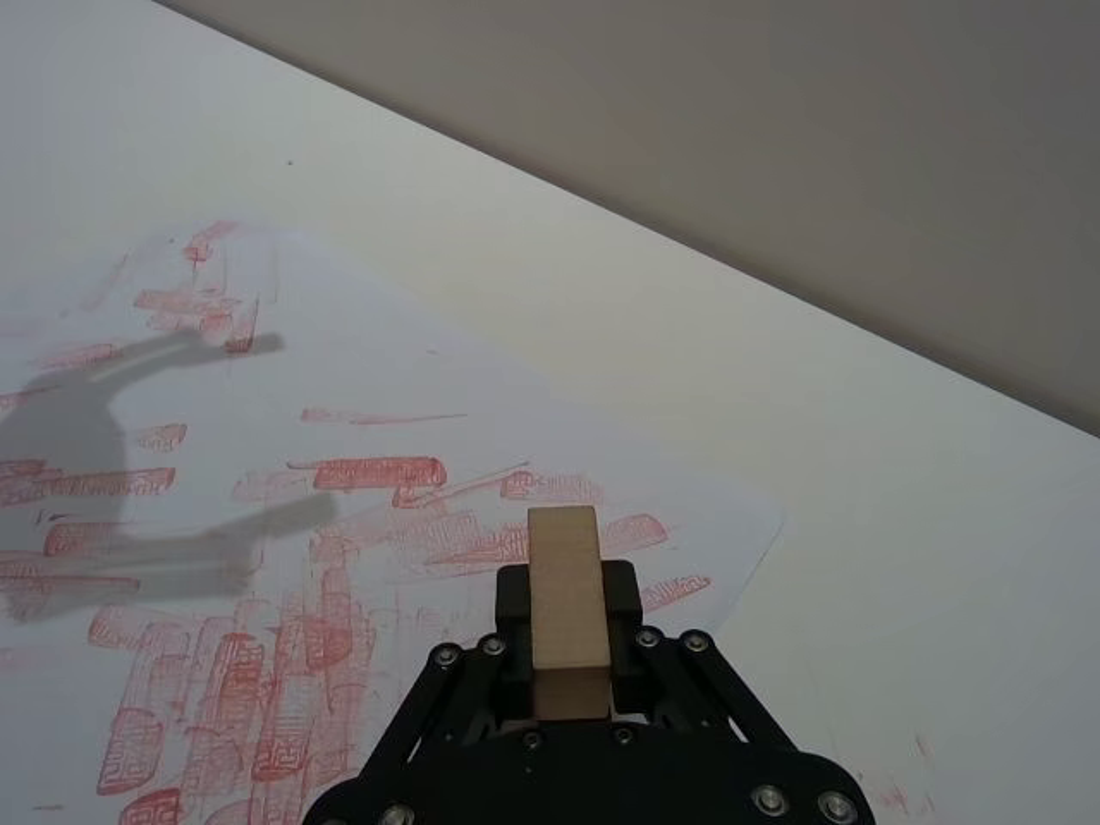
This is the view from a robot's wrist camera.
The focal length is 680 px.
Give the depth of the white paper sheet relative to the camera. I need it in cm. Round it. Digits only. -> 22
